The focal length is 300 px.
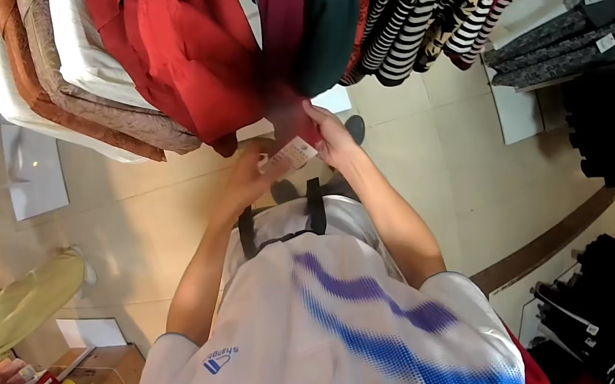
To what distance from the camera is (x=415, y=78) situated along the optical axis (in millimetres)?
1457

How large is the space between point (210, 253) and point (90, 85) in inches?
11.05

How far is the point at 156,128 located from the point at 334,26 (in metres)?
0.372

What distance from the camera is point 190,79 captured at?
0.237m

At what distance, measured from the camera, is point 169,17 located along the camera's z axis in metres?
0.185

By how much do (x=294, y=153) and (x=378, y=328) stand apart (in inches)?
11.44

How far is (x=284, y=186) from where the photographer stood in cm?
133.3

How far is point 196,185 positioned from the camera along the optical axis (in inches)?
45.57

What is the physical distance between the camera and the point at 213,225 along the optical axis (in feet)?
1.362

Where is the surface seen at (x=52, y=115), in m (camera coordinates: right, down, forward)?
(-0.347, -0.097, 0.287)

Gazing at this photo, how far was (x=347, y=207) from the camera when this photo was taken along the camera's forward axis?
60.7cm

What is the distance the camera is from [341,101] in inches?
53.42

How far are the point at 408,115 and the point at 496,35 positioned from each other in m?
0.997

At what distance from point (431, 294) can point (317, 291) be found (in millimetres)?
135

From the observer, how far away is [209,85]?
26.9 cm

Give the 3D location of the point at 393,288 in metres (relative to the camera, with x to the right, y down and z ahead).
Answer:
(0.109, 0.122, 0.352)

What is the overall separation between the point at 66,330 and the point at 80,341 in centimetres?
13.3

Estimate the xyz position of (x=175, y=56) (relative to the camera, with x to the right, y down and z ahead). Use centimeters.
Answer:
(-10.5, -10.8, 20.5)
